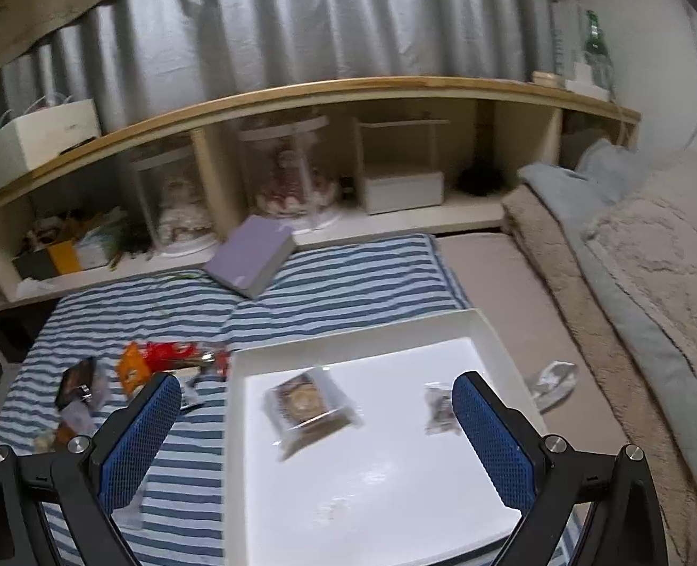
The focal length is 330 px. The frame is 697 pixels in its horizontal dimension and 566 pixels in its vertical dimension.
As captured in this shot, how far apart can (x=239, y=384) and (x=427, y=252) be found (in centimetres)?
36.5

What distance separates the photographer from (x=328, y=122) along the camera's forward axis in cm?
55.7

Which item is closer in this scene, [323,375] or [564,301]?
[323,375]

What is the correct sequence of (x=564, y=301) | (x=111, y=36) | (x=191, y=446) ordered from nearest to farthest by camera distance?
(x=191, y=446)
(x=564, y=301)
(x=111, y=36)

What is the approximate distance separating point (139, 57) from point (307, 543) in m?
0.96

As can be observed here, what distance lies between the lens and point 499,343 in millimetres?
351

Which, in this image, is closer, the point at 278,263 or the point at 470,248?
the point at 278,263

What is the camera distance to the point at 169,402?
0.09 meters

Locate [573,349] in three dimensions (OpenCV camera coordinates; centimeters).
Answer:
(33.8, 9.7, 39.7)

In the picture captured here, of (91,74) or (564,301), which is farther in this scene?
(91,74)

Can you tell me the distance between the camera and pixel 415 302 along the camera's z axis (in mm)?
468

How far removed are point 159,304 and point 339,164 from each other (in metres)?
0.45

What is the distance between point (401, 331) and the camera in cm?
39.3

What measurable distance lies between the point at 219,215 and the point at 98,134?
48.2 centimetres

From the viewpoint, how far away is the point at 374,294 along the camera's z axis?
0.49 meters

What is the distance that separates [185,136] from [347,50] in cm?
43.6

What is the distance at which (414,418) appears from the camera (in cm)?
33.5

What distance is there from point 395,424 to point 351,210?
467 mm

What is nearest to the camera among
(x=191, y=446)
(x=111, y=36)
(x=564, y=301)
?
(x=191, y=446)

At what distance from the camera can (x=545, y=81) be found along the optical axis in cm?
53.1

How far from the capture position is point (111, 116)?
0.58 metres

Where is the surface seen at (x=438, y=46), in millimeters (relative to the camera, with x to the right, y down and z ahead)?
(244, -587, 642)

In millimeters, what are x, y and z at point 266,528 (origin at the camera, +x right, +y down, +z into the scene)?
(-72, 238, 244)
